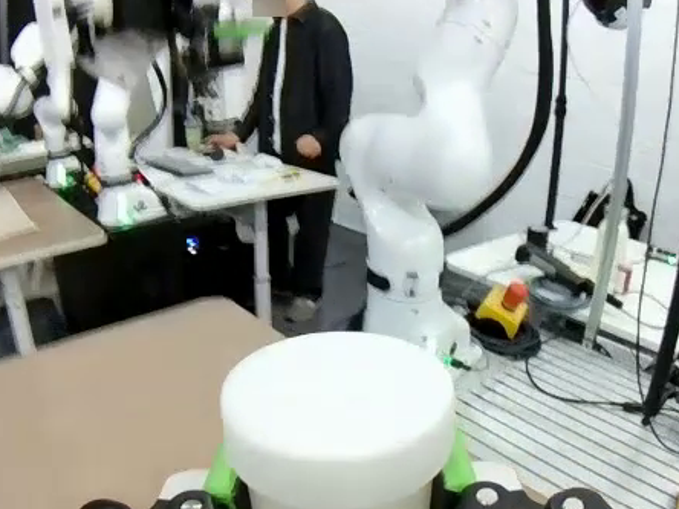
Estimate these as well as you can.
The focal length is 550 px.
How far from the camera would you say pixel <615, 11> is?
Around 110.7 cm
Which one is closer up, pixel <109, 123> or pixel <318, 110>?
Pixel <109, 123>
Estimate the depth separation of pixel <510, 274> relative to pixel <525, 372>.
Around 24.1 cm
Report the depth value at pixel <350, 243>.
Around 378.9 cm
